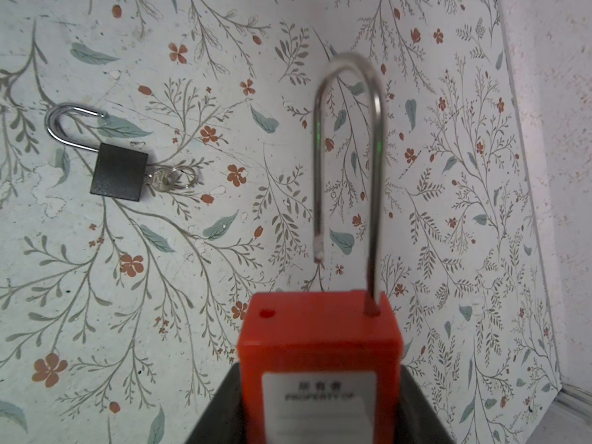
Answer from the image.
(1) Could you check which is nearer to the camera, the spot at pixel column 171, row 144 or the spot at pixel column 521, row 149?
Solution: The spot at pixel column 171, row 144.
(2) The spot at pixel column 357, row 32 and the spot at pixel column 403, row 371: which of them is farther from the lens?
Solution: The spot at pixel column 357, row 32.
(3) Along the viewing direction, how far away is the spot at pixel column 291, row 190? In millimeters, please.
Solution: Approx. 285 mm.
